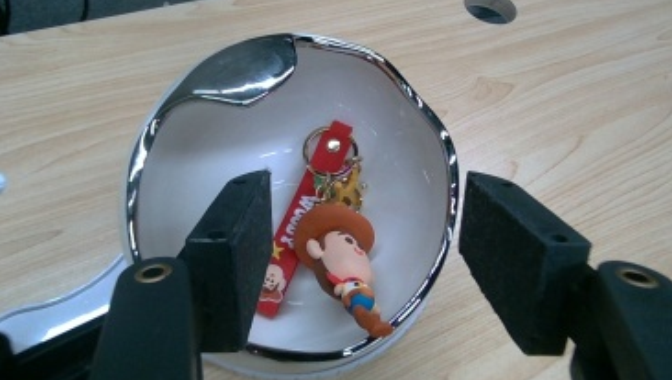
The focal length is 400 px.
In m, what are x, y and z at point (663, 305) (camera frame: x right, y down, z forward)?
(0.050, 0.018, 0.061)

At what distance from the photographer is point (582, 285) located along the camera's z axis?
7.4cm

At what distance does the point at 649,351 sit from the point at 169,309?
0.218 feet

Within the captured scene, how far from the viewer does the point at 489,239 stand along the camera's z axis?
0.092 meters

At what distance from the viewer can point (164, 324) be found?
5.7cm

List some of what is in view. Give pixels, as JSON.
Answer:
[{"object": "bowl", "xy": [171, 125]}]

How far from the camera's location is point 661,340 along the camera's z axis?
5.5cm

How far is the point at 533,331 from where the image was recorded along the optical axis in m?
0.078

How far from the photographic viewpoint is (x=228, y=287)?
0.246 ft

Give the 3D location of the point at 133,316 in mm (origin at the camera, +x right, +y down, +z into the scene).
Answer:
(-30, 18, 58)

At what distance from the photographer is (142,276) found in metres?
0.067

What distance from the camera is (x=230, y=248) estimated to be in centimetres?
7.3

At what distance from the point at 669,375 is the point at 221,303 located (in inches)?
2.67
